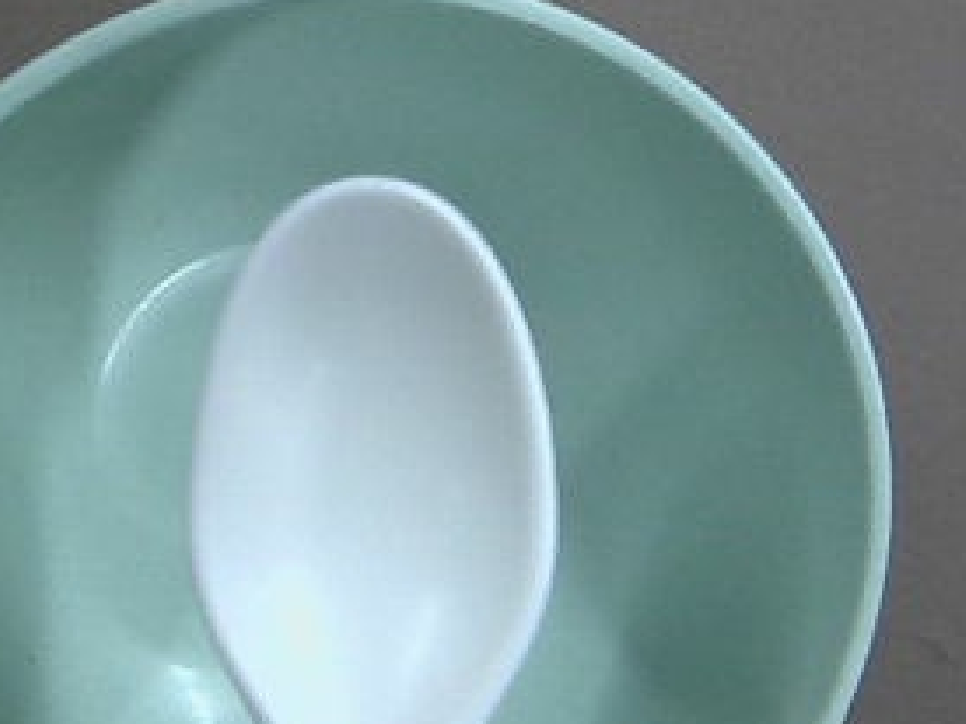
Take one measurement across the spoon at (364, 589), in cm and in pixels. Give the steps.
True span ≈ 3.5 cm
Edge pixels: (197, 589), (551, 589)
Span in the image = 551 - 197 = 354 px
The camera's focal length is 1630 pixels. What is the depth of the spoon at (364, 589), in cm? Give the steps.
Depth = focal length · true span / span in the image = 1630 · 3.5 / 354 = 16.1 cm
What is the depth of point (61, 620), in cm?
23.0
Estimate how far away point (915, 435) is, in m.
0.261
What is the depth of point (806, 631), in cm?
20.4
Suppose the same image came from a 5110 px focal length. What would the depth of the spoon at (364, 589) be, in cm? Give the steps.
Depth = focal length · true span / span in the image = 5110 · 3.5 / 354 = 50.5 cm
